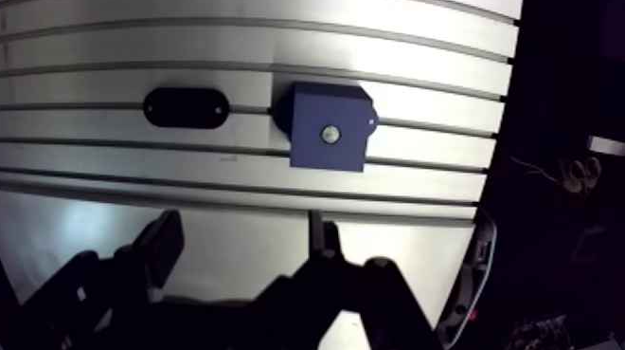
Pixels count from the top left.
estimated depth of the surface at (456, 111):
41.3 cm
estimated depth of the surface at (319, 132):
34.7 cm
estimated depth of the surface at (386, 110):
41.1 cm
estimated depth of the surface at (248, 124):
41.3 cm
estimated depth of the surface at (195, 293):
50.0 cm
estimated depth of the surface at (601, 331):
216.3 cm
